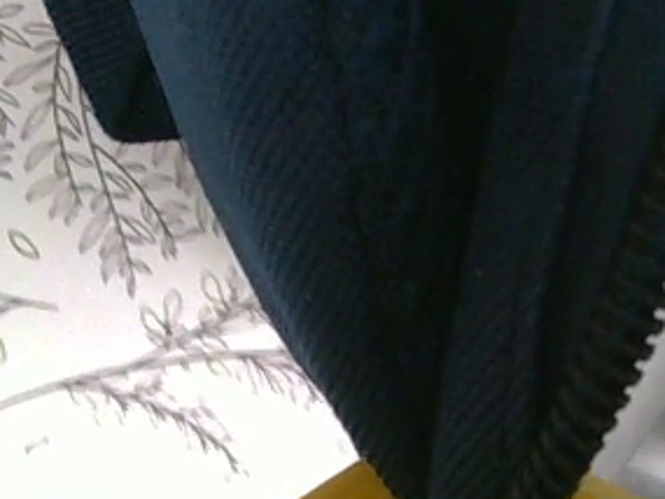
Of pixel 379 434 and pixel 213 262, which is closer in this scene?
pixel 379 434

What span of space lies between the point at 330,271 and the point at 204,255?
10.0cm

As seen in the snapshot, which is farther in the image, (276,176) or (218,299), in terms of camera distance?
(218,299)

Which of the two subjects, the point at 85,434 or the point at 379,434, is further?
the point at 85,434

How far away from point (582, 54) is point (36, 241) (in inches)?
4.84

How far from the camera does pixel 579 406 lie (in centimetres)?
6.2

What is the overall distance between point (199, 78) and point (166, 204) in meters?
0.097

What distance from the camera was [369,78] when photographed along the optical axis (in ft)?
0.221

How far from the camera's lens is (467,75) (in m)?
0.070

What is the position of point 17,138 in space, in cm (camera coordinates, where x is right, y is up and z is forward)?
(-5.3, 1.9, 16.1)

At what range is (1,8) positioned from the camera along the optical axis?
160 mm

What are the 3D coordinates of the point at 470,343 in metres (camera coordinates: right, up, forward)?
(0.010, -0.007, 0.067)

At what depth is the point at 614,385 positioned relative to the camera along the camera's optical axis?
6.1 cm

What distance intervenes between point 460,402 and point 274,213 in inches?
0.79

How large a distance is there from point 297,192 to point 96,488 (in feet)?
0.369

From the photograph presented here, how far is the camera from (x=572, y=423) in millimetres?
62

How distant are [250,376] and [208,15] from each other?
4.32 inches

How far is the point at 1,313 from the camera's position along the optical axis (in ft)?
0.530

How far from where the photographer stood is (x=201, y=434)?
0.169 metres

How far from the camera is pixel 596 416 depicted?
61mm

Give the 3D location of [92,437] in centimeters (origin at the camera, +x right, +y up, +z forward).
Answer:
(-4.1, -3.2, 16.5)
